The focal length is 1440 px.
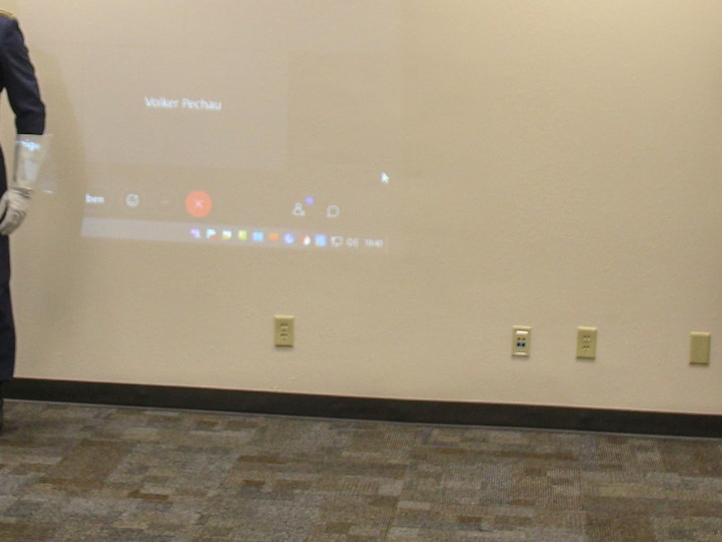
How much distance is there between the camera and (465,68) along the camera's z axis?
5.25 metres

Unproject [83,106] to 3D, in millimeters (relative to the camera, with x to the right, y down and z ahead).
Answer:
(-1041, -616, 5378)

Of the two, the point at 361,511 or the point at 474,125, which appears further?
the point at 474,125

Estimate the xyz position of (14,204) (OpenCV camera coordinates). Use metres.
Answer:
(-1.22, -0.24, 5.03)

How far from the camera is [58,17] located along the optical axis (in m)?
5.36

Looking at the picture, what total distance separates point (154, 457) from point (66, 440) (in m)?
0.40

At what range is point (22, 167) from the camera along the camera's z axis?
5072 mm

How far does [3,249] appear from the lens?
5151 millimetres

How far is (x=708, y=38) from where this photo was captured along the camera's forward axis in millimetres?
5142

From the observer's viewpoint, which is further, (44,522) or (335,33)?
(335,33)

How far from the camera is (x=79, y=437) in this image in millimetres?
5072

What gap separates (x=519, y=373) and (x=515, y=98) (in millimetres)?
1013

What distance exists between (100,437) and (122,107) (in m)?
1.23

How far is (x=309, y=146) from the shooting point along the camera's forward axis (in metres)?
5.32

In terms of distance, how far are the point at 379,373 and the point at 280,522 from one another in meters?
1.34

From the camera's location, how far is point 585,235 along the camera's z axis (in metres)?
5.28

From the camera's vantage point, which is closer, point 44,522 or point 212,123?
point 44,522

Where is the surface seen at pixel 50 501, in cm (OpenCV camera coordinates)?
(-94, 69, 431)

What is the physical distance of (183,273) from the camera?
544 centimetres

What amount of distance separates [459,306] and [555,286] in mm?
361

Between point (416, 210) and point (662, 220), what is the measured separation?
35.1 inches
